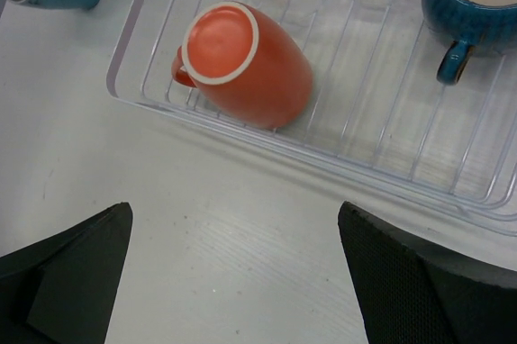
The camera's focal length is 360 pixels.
Which side of the frame should the dish rack at (x=421, y=141) be slid toward to align with the gripper?
Answer: Left.
Is the orange mug to the right of the dish rack at (x=421, y=141) or to the left of it, in the image?
Answer: Left.
To drag the dish rack at (x=421, y=141) across to the orange mug, does it go up or down in the image?
Answer: Up.
would the gripper's fingertips end up short of the orange mug after going 0.06 m forward? Write 1 for yes and 0 for no.
Answer: 1
